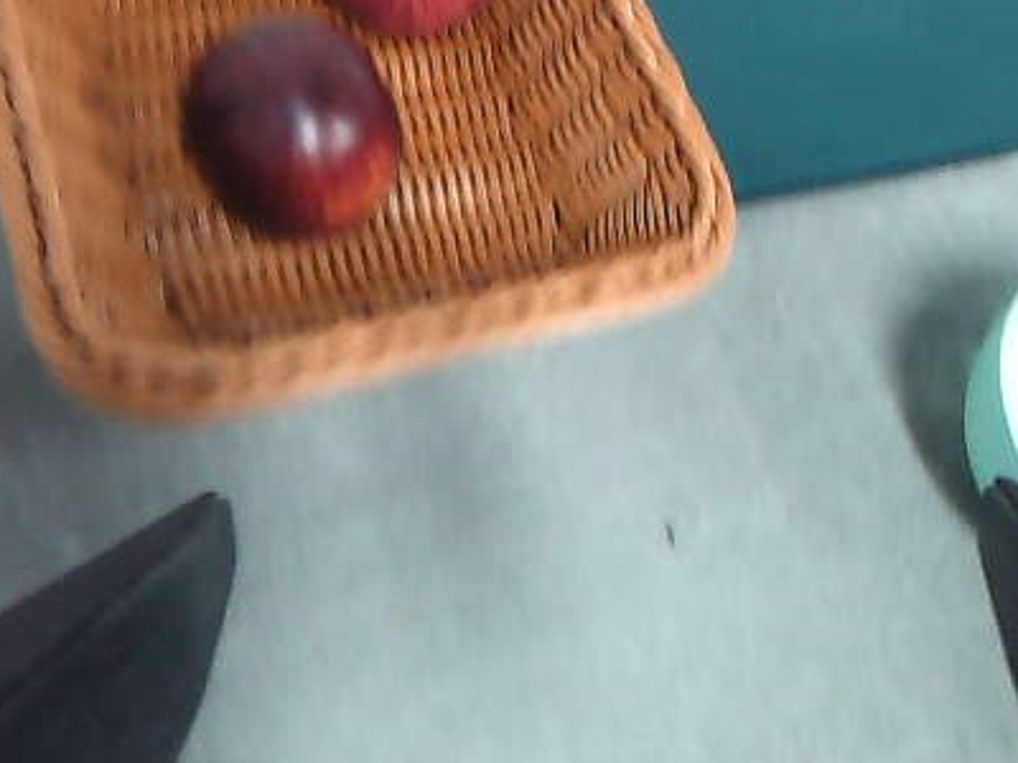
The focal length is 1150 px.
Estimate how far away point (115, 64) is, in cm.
36.7
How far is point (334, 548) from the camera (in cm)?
33.1
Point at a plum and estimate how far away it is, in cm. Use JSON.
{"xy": [299, 118], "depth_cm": 31.3}
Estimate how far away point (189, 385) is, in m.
0.278
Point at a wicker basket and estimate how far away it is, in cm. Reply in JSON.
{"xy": [622, 230], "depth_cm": 36.8}
